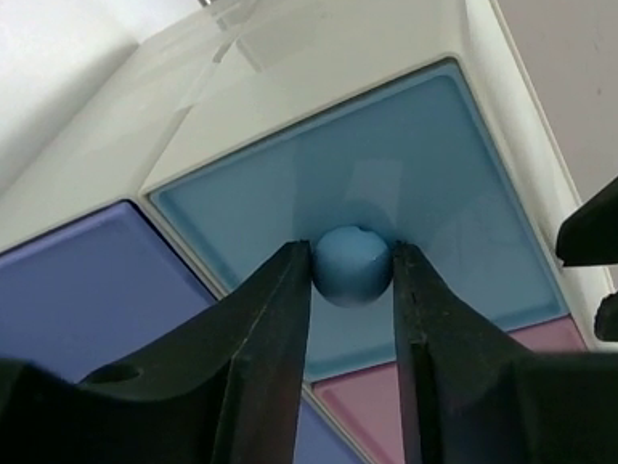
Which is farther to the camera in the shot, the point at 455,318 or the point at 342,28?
the point at 342,28

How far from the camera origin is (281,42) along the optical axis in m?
0.178

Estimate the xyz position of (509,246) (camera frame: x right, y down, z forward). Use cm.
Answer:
(4.5, 0.3, 13.8)

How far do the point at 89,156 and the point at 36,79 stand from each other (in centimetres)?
7.4

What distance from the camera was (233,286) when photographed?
158 mm

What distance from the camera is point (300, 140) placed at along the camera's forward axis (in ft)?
0.429

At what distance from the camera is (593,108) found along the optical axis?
1.552ft

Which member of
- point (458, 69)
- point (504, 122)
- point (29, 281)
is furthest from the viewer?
point (29, 281)

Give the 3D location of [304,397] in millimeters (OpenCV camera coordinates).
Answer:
(-1, 45, 178)

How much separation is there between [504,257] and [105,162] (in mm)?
108

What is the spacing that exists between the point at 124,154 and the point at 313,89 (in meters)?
0.063

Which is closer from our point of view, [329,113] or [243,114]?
[329,113]

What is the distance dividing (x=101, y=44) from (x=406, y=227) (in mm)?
202

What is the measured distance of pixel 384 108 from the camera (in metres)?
0.123

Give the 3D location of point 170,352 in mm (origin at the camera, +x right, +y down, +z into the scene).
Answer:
(-18, 16, 87)

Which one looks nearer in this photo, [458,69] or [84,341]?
[458,69]

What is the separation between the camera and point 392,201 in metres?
0.136

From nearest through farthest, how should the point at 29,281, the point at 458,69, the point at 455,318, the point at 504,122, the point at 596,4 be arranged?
the point at 455,318
the point at 458,69
the point at 504,122
the point at 29,281
the point at 596,4

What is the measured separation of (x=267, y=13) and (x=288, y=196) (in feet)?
0.345

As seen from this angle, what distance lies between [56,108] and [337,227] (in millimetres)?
156

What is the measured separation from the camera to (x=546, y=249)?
0.140 metres

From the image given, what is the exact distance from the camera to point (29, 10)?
9.90 inches

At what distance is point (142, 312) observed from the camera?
16.3cm
